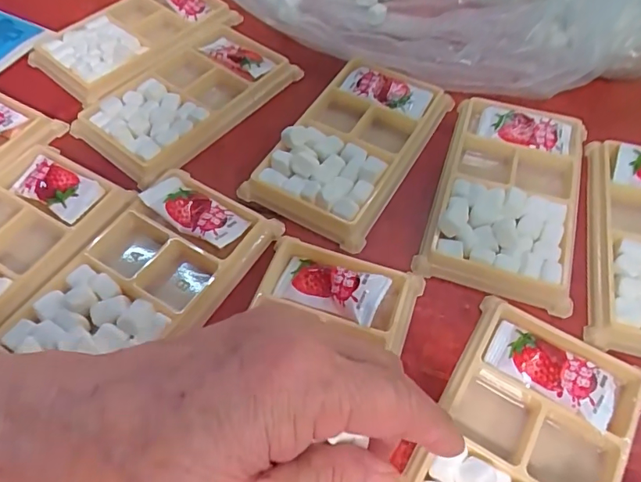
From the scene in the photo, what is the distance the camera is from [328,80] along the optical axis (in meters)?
0.33

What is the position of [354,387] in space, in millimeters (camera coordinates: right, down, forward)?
(10, 42, 140)

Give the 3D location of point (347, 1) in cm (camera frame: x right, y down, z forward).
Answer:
(2.2, -19.3, 39.5)

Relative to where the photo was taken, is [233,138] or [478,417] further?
[233,138]

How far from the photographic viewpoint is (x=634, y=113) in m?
0.35

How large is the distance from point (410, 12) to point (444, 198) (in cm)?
18.9

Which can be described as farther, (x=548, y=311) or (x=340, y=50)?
(x=340, y=50)

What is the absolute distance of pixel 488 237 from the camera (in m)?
0.26

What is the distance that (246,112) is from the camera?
0.32 meters

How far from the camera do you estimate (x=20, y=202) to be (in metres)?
0.27

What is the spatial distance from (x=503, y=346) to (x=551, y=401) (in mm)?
30

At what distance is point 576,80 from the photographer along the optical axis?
30.4cm

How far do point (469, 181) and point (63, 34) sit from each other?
0.31 m

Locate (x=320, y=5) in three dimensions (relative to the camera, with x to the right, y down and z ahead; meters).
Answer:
(0.000, -0.184, 0.382)

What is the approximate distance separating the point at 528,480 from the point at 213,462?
0.14 m

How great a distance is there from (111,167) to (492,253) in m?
0.23

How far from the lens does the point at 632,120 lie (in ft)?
1.15

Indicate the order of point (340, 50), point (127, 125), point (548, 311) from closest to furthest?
point (548, 311), point (127, 125), point (340, 50)

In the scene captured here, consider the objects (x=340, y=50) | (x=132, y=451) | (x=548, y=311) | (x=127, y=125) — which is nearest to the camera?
(x=132, y=451)

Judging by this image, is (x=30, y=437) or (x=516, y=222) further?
(x=516, y=222)

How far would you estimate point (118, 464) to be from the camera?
4.81 inches

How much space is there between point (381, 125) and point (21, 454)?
0.26 m

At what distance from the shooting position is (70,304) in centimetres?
23.6
